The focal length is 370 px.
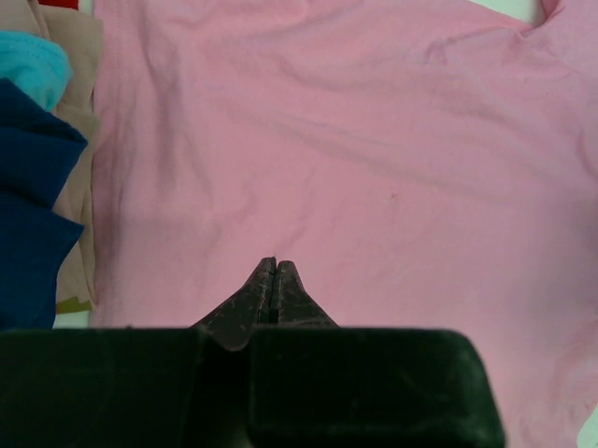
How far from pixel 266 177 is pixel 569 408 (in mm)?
498

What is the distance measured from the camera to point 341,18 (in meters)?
0.305

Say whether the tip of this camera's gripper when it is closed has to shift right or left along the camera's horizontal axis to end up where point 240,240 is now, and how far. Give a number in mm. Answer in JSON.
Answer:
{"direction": "left", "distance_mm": 38}

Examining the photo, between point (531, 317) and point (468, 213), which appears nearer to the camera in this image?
point (468, 213)

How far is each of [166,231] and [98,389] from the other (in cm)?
27.2

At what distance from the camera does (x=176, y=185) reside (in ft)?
0.941

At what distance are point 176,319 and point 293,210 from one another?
13.5 cm

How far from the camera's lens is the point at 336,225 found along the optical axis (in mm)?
333

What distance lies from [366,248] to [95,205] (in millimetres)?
232

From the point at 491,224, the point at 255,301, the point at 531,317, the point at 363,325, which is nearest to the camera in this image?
the point at 255,301

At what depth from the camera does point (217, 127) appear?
290 millimetres

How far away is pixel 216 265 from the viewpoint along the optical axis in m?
0.306

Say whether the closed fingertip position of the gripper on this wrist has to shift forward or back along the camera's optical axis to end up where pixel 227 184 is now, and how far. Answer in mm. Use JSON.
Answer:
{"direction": "forward", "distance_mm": 149}

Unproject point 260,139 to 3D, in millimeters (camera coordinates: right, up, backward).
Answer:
(-26, 72, -301)

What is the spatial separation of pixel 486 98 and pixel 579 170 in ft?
0.516

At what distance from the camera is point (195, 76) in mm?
279

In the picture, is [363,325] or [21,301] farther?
[363,325]

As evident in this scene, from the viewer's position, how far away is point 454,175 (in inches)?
14.25

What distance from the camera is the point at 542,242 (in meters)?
0.411

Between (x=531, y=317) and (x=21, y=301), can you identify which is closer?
(x=21, y=301)

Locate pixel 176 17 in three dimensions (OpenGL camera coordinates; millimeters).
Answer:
(-86, 156, -269)

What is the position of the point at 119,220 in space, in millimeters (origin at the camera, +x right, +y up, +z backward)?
(-132, 5, -279)

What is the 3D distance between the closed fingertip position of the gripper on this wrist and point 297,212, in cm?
17.4

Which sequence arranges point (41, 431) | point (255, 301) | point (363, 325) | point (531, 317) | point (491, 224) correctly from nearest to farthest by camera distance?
point (41, 431)
point (255, 301)
point (363, 325)
point (491, 224)
point (531, 317)

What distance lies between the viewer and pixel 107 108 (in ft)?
0.867

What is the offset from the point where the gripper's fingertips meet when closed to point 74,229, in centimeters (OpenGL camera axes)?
(-11.8, 1.6, -5.7)

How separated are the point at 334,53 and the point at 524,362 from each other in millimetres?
412
